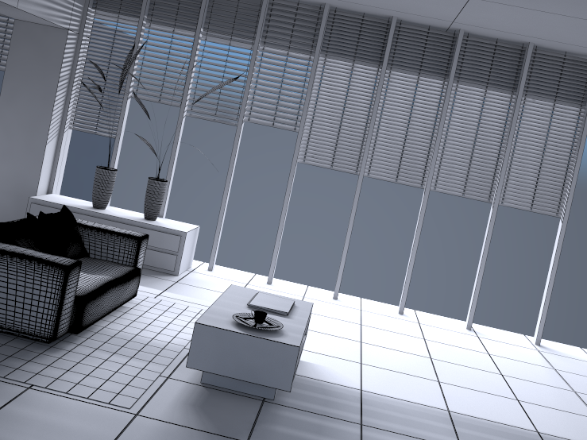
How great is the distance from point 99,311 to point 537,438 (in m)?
3.03

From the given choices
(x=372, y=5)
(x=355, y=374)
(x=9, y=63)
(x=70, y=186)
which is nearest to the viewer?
(x=355, y=374)

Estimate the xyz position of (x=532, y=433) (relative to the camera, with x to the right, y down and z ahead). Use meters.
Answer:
(1.59, 1.41, 4.77)

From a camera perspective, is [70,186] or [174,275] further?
[70,186]

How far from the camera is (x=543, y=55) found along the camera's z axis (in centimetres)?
721

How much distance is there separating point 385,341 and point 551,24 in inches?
125

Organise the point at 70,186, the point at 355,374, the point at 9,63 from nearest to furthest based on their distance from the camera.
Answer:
the point at 355,374 → the point at 9,63 → the point at 70,186

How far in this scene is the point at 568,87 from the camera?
23.7 ft

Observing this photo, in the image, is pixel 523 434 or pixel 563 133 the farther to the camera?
pixel 563 133

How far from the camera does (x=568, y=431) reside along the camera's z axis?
16.2 ft

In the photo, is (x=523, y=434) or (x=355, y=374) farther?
(x=355, y=374)

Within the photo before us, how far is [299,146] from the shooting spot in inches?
292

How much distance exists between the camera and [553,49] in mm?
7222

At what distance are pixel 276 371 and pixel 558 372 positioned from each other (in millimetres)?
3359

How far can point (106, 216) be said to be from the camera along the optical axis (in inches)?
279

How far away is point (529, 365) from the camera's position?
256 inches

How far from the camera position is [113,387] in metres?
4.07

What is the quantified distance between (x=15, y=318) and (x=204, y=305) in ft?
6.73

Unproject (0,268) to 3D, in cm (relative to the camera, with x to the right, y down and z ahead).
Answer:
(-181, 30, 437)

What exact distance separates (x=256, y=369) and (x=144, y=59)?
4482 millimetres

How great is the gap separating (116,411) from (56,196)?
4302mm

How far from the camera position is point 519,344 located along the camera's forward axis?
23.8 ft

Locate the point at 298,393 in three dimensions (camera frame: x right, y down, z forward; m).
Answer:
(0.03, 1.10, 4.59)
